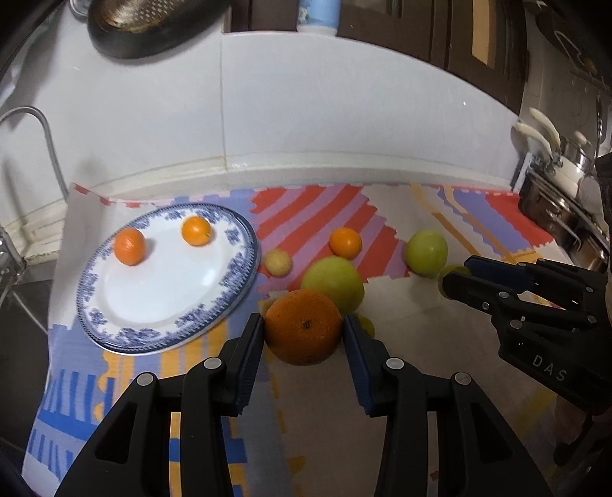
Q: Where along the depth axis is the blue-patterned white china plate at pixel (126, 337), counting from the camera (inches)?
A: Roughly 5.7 in.
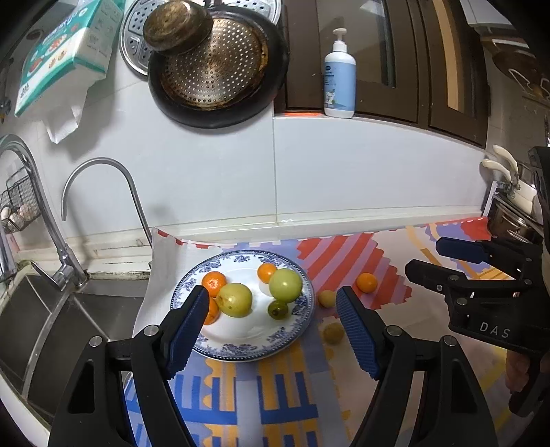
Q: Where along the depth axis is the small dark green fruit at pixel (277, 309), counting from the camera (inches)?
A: Roughly 10.4 in.
